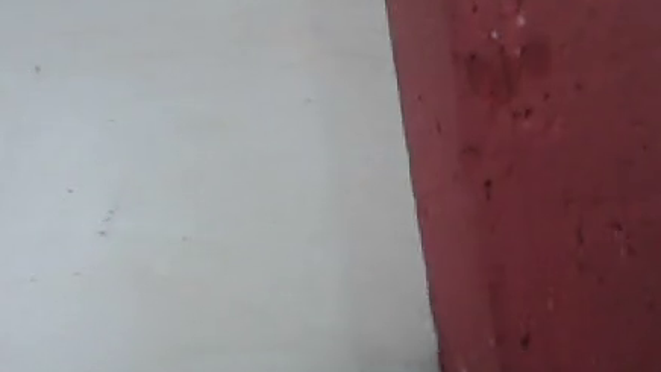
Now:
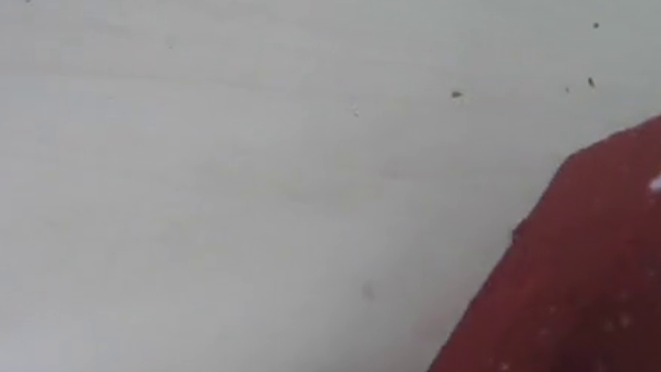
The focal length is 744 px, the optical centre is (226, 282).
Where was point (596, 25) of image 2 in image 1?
out of view
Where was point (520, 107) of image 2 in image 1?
out of view
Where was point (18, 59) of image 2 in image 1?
out of view
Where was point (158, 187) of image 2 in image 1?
out of view
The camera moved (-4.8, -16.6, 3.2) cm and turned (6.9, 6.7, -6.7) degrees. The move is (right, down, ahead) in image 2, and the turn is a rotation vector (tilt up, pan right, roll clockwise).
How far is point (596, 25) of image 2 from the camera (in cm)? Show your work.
Same point in image 1: out of view, so can't triangulate
Depth ≈ 17.4 cm
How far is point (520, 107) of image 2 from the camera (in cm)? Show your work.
Same point in image 1: out of view, so can't triangulate
Depth ≈ 17.1 cm
